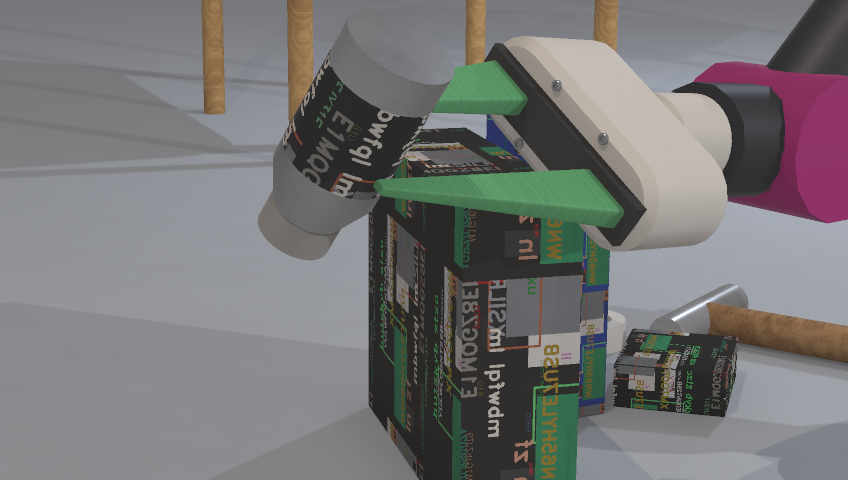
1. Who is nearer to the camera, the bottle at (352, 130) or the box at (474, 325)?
the bottle
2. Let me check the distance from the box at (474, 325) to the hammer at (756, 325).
approximately 0.389 m
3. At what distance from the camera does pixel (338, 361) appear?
approximately 1.076 m
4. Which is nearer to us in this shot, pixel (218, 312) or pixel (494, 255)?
pixel (494, 255)
